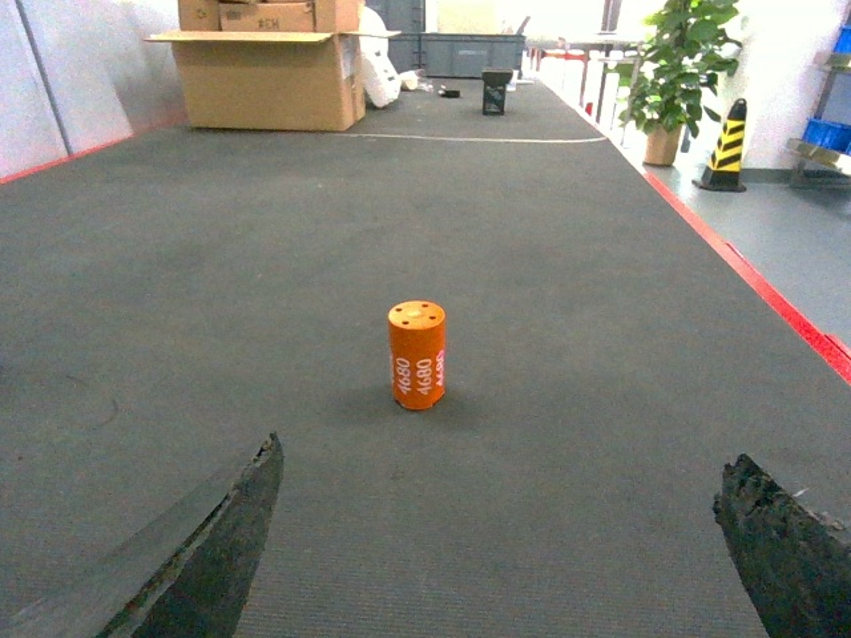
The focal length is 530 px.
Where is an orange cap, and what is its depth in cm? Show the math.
Location: (419, 354)
Endpoints: (416, 301), (416, 410)
Size in the image = 410 - 301 = 109 px
Real size ≈ 9.1 cm
Distance from the camera = focal length × real size / size in the image = 530 × 9.1 / 109 = 44.2 cm
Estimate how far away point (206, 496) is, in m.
0.082
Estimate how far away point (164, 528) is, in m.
0.076
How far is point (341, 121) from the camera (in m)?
1.474
